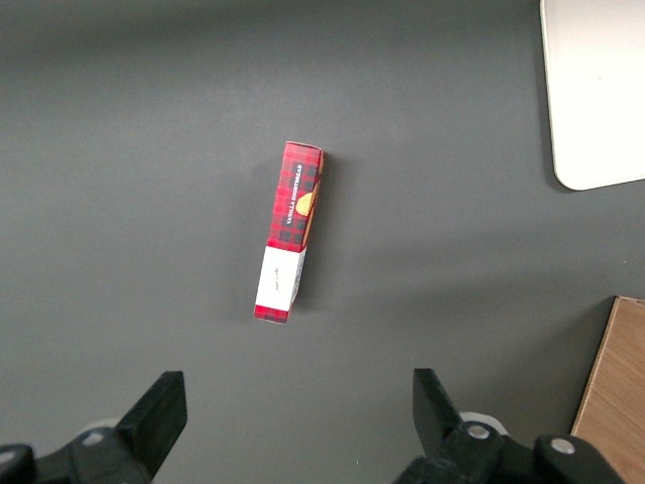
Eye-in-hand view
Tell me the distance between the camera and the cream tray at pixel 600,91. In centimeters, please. 48.8cm
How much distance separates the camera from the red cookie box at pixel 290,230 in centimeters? 45.1cm
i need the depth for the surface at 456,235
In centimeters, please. 53.5cm
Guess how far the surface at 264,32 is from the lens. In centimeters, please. 49.7cm
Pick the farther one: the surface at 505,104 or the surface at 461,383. The surface at 461,383
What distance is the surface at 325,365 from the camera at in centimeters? 58.4cm
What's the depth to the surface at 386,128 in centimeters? 51.2cm
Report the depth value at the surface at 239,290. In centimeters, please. 56.8cm
